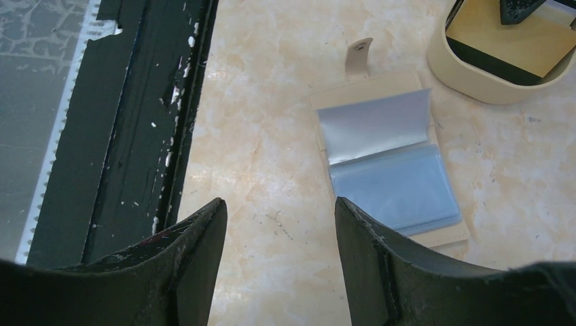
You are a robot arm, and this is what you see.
The approach-axis offset between the TCP and the beige card holder at <365, 88> is 154 millimetres.
Relative to the jaws, the side-to-side position of the beige card holder at <365, 88> is 77 millimetres right.
